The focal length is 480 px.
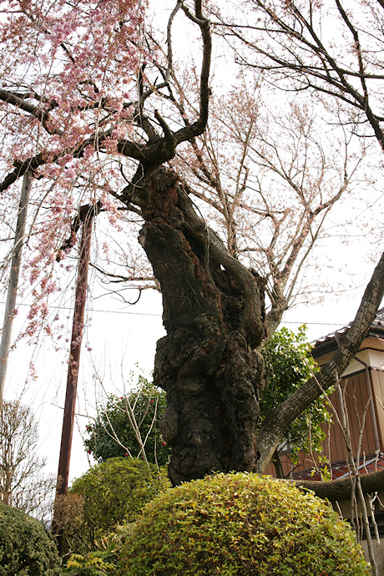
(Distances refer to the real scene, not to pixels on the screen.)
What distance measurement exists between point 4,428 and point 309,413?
4.51m

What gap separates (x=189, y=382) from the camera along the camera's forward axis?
443 cm

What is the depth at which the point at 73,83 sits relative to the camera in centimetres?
335

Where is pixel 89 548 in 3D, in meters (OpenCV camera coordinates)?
(-1.21, 3.08, 5.64)

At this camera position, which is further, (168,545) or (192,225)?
(192,225)

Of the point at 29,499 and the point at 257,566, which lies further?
the point at 29,499

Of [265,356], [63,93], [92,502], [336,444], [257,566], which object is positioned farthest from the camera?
[336,444]

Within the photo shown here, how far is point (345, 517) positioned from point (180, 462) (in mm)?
3326

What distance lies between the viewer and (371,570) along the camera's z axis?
2.88m

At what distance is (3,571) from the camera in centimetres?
357

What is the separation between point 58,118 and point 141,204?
61.8 inches

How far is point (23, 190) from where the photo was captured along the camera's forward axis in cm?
457

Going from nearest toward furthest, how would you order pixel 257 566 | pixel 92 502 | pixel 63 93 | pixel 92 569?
pixel 257 566, pixel 63 93, pixel 92 569, pixel 92 502

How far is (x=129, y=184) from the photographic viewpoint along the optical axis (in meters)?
5.03

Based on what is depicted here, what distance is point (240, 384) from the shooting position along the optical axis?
4363 mm

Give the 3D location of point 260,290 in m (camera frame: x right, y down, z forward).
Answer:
(0.74, 0.03, 5.20)

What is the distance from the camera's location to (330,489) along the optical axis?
486cm

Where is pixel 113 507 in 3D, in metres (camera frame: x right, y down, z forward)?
(-0.90, 2.51, 5.43)

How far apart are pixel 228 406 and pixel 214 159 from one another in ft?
13.5

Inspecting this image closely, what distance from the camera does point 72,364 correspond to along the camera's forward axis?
636cm

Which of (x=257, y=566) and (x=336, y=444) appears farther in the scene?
(x=336, y=444)

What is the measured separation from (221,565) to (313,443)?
433cm

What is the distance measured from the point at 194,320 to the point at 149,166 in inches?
65.5
